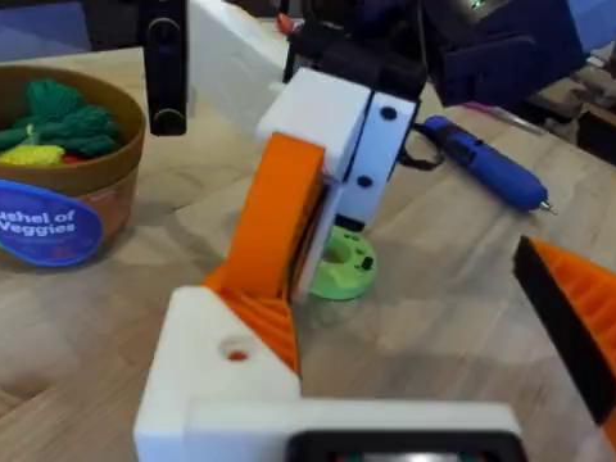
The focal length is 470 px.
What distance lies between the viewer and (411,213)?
0.535 metres

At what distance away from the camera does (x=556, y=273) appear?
15.0 centimetres

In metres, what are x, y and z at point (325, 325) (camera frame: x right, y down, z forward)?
(0.014, 0.075, 0.370)

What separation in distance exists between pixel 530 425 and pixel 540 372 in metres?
0.061

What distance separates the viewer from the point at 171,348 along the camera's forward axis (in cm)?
10.3

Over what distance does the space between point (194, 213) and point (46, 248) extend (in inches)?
5.49

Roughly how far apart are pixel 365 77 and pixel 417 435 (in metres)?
0.156

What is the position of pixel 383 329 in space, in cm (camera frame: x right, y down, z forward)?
(6.2, 8.1, 38.4)

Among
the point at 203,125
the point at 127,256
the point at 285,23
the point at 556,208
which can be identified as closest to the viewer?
the point at 127,256

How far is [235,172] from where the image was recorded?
0.499m

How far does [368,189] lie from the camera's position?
22.1 centimetres

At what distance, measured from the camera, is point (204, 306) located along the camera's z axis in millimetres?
117

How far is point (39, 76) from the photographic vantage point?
0.359 m

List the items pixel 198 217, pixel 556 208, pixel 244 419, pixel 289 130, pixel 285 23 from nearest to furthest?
pixel 244 419
pixel 289 130
pixel 198 217
pixel 556 208
pixel 285 23

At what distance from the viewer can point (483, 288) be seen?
0.466 meters

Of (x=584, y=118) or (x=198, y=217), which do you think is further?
(x=584, y=118)

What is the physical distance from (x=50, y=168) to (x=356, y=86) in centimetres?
18.8

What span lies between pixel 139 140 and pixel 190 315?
23.9 cm

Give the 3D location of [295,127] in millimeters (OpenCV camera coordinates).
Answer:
(-4, -36, 164)

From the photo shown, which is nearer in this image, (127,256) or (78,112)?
(78,112)

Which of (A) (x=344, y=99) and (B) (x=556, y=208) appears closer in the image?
(A) (x=344, y=99)

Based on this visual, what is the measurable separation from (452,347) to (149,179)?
316 millimetres

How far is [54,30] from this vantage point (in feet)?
4.808
